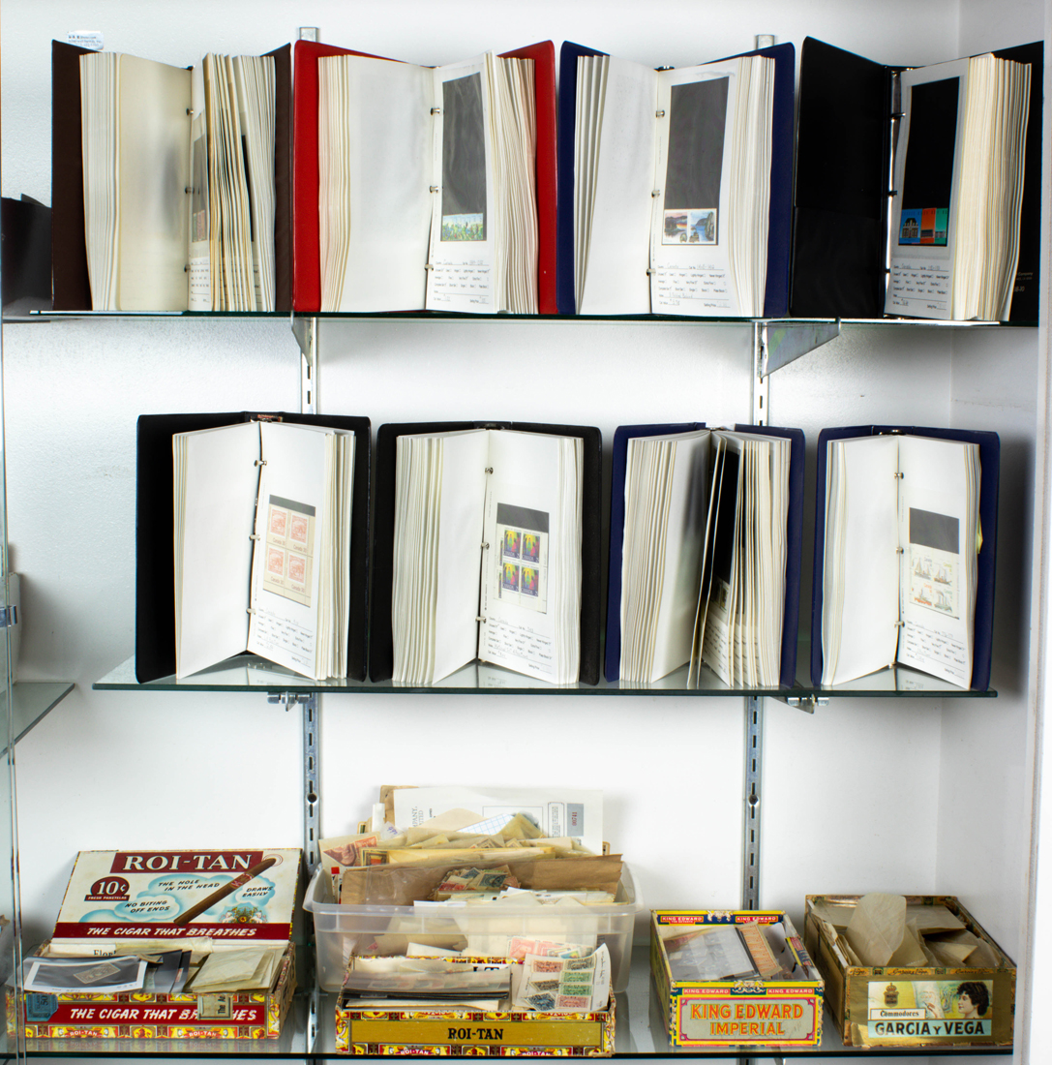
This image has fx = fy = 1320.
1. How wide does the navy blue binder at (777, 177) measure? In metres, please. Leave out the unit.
0.193
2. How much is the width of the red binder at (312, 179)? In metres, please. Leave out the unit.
0.217
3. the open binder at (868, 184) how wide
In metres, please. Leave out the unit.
0.208
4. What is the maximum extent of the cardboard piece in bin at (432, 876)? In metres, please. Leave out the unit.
0.245
